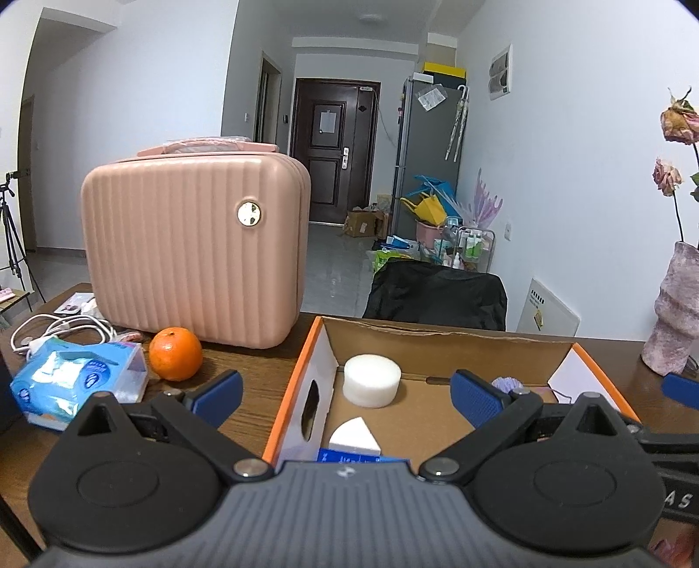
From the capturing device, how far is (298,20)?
2836 mm

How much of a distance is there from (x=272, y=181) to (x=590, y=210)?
1.167 meters

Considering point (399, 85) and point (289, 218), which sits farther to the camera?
point (399, 85)

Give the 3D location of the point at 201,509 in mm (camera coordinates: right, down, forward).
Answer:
(-26, 38, 44)

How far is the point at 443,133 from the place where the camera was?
2544mm

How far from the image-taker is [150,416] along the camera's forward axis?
0.263ft

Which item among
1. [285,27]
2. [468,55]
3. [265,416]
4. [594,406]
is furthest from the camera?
[285,27]

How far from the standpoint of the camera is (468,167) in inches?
94.09

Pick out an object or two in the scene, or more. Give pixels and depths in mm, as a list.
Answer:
- round white sponge (371, 380): 322 mm
- blue tissue pack (78, 382): 217 mm
- pink ribbed case (192, 249): 334 mm
- white wedge sponge (354, 437): 261 mm
- orange-rimmed cardboard box (306, 351): 288 mm

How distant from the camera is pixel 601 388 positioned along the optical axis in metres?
0.268

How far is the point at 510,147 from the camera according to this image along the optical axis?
160.9 cm

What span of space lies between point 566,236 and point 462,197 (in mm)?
1547

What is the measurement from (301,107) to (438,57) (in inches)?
81.56

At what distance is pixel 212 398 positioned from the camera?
0.354ft

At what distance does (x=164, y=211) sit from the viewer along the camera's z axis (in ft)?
1.037

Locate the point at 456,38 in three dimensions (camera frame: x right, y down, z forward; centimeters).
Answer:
(116.2, -272.3, 257.9)

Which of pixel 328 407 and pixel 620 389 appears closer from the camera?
pixel 328 407

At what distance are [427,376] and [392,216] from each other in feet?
9.212
